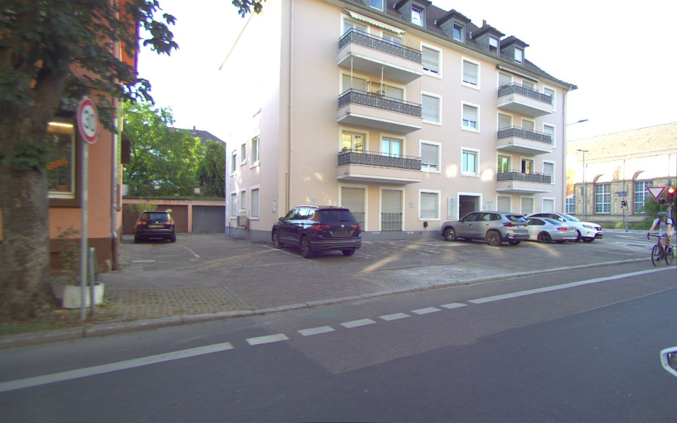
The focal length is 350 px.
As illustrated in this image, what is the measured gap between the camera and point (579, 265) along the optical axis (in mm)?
11151

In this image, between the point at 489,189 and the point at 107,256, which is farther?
the point at 489,189

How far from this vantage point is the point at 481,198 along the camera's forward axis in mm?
22352

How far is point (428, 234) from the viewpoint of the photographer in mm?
19912

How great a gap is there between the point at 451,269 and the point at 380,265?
1.92 metres

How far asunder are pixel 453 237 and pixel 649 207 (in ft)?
129

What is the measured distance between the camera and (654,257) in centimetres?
1201

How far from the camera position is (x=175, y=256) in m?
10.4

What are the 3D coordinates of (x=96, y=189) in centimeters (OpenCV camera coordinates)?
(-561, -53, 796)

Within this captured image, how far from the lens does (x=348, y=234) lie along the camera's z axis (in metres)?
11.1

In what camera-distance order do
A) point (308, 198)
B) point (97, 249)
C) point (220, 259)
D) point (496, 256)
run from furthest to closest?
1. point (308, 198)
2. point (496, 256)
3. point (220, 259)
4. point (97, 249)

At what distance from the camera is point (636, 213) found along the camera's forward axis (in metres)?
48.2

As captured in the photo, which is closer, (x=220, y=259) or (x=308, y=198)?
(x=220, y=259)

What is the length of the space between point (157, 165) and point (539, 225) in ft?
115

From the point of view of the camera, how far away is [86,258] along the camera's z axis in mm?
5181

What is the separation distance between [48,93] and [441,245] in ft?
43.2

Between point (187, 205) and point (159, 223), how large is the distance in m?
10.4

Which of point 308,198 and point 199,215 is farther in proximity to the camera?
point 199,215

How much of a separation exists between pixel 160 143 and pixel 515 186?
3440 cm

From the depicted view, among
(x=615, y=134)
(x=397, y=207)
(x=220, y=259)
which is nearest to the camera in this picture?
(x=220, y=259)

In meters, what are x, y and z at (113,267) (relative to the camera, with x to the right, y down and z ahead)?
(-5.38, 1.20, 8.20)

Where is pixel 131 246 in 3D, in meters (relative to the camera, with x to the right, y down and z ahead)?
(-7.60, 1.12, 12.59)

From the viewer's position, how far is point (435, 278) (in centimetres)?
812
